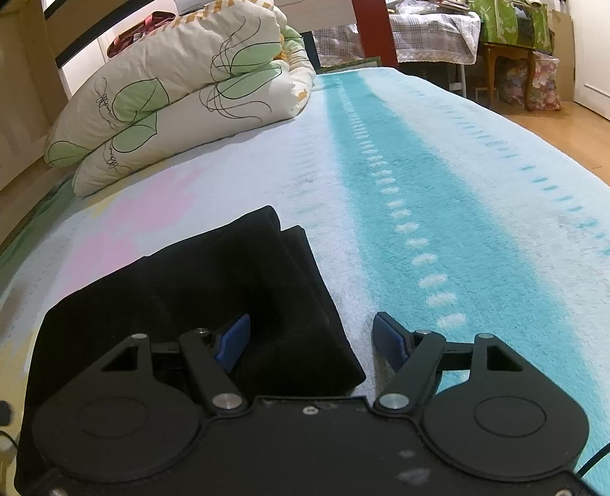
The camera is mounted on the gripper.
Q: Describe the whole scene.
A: A black folded cloth lies on a bed covered with a white, turquoise and pink sheet, with a black gripper in the foreground. A folded cream quilt with green leaf prints sits farther back on the bed. Behind it are a table with a plaid cloth, some bags and a wooden floor.
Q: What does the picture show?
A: A gripper in front of a black folded cloth on a bed, with a folded leaf-print quilt behind it.
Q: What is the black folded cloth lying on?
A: The bed
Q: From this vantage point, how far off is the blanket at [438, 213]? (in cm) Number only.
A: 20.2
